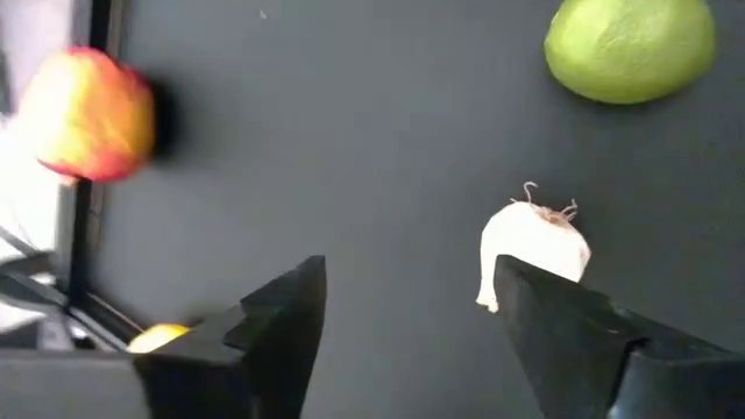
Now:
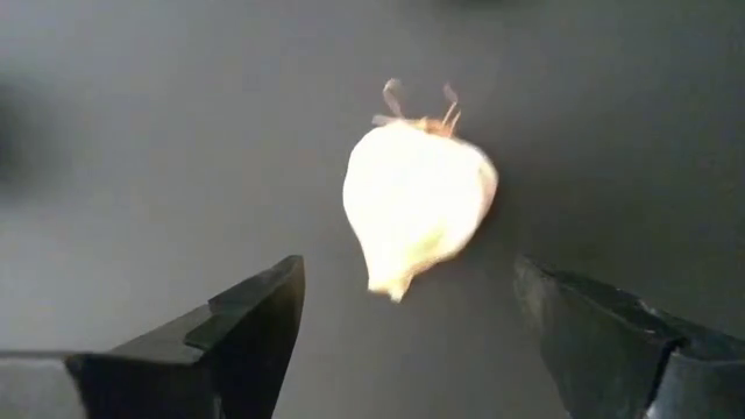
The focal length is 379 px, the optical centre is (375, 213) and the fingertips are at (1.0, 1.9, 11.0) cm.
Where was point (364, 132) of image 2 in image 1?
[502, 207]
